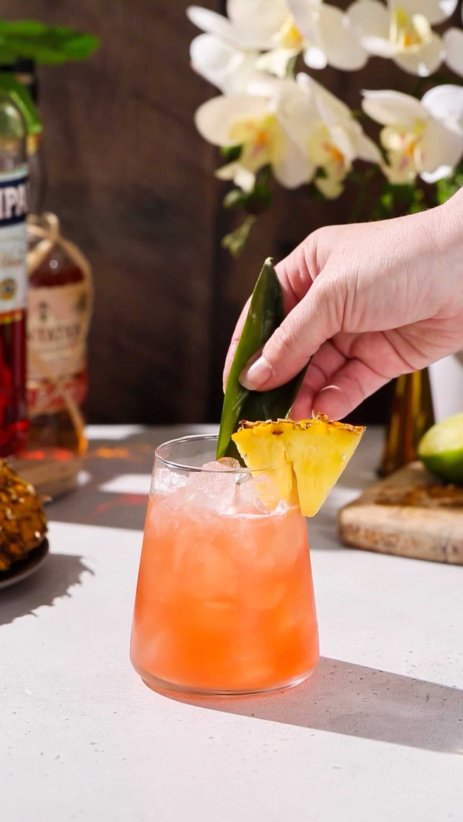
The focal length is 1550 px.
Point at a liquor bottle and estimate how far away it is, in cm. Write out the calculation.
Location: (57, 336)
Opposite edges: (53, 214), (61, 448)
Span in the image = sqrt((61 - 53)^2 + (448 - 214)^2) = 234 px
Real span: about 15.8 cm
Depth = focal length * real span / span in the image = 1550 * 15.8 / 234 = 104.7 cm
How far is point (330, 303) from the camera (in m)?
0.73
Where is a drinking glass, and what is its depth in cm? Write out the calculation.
Location: (222, 579)
Opposite edges: (200, 436), (237, 692)
Span in the image = sqrt((237 - 200)^2 + (692 - 436)^2) = 259 px
Real span: about 11.3 cm
Depth = focal length * real span / span in the image = 1550 * 11.3 / 259 = 67.6 cm
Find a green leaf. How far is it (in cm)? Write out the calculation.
Location: (247, 349)
Opposite edges: (239, 458), (270, 259)
Span in the image = sqrt((270 - 239)^2 + (458 - 259)^2) = 201 px
Real span: about 9.6 cm
Depth = focal length * real span / span in the image = 1550 * 9.6 / 201 = 74.0 cm
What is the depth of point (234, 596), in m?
0.67
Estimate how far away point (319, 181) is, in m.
1.02
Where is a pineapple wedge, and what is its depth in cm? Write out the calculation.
Location: (299, 455)
Opposite edges: (235, 444), (347, 462)
Span in the image = sqrt((347 - 235)^2 + (462 - 444)^2) = 113 px
Real span: about 4.9 cm
Depth = focal length * real span / span in the image = 1550 * 4.9 / 113 = 67.2 cm
